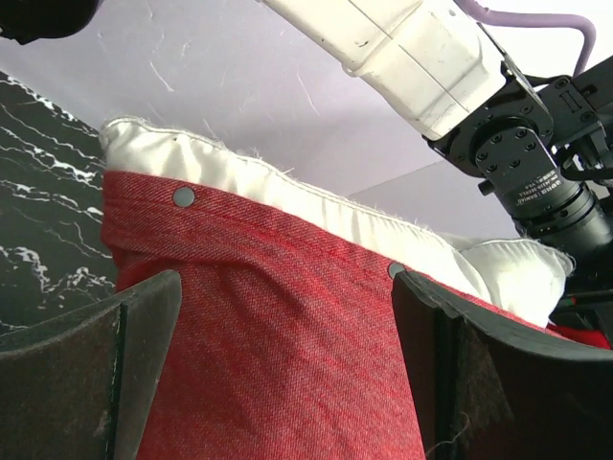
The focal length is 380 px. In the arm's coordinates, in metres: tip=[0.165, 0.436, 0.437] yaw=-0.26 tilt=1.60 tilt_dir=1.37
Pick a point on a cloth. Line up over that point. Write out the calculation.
Cloth: at (283, 368)
Going straight down, the gripper lands: left of the image
Gap right in the image ~ 0.047 m
Gap up in the image ~ -0.013 m
Image right, in the arm's axes = (cos(yaw), sin(yaw)) = (cos(-0.26), sin(-0.26)) = (0.966, -0.257)
Image up, in the arm's axes = (-sin(yaw), cos(yaw)) = (0.257, 0.966)
Move = gap right * image right + gap up * image up = 0.047 * (0.966, -0.257) + (-0.013) * (0.257, 0.966) = (0.042, -0.025) m
Goal = tip + move = (0.165, 0.436) + (0.042, -0.025) = (0.207, 0.411) m
Length of the move = sqrt(0.042**2 + (-0.025)**2) = 0.049 m
Lined up already (within 0.02 m)? 0.049 >= 0.02, so no
